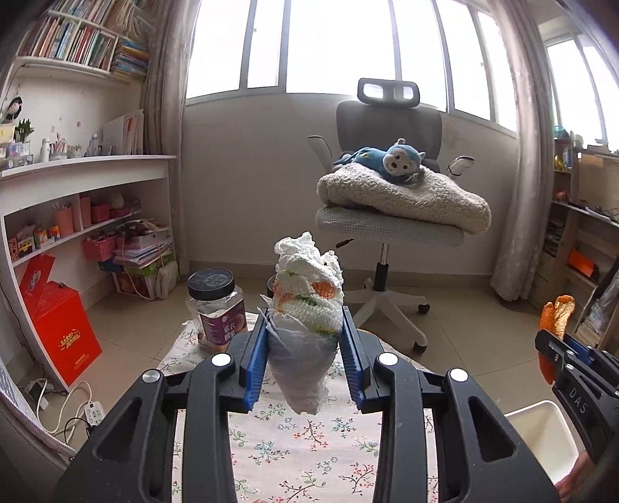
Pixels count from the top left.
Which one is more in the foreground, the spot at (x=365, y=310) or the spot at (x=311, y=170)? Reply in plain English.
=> The spot at (x=365, y=310) sits closer.
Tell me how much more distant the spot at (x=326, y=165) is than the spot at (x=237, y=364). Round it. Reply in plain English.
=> Depth difference is 87 cm.
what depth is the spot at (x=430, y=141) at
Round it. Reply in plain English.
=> Maybe 88 cm.
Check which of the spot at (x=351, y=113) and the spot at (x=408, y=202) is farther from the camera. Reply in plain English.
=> The spot at (x=351, y=113) is the farther one.
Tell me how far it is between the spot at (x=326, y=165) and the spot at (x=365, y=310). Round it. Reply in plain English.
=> It comes to 61 cm.
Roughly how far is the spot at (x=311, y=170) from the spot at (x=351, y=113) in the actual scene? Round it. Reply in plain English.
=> 37 cm or so.
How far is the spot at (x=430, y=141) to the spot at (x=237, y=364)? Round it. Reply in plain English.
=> It comes to 114 cm.
